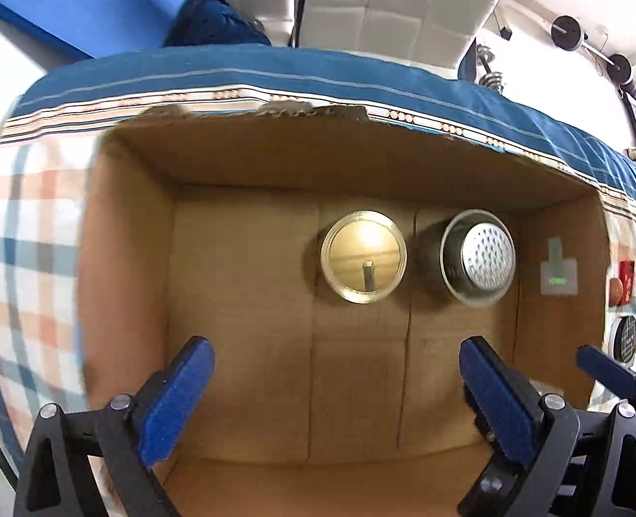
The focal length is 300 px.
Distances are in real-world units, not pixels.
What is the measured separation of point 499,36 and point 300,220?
186.4cm

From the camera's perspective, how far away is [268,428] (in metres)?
0.228

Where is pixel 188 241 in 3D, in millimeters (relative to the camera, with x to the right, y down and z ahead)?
(-105, -13, 228)

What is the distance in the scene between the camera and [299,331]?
233 mm

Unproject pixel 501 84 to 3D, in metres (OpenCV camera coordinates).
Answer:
(0.870, -0.839, 1.065)

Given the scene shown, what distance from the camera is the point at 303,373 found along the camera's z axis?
23.2cm

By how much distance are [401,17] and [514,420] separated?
0.725m

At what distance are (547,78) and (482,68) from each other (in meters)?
0.676

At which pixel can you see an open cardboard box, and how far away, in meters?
(246, 309), 0.231 meters

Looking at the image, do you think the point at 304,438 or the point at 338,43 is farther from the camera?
the point at 338,43

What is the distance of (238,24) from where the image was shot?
21.13 inches

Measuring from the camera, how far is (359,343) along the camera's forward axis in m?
0.237

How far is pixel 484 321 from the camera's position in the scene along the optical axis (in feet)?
0.808

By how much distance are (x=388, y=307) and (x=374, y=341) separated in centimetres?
3.0

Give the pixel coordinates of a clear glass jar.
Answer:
[363, 257]

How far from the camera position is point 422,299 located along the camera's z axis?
24.3 cm

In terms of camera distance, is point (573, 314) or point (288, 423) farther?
point (288, 423)

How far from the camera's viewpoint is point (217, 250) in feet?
0.758

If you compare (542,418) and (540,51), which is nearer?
(542,418)
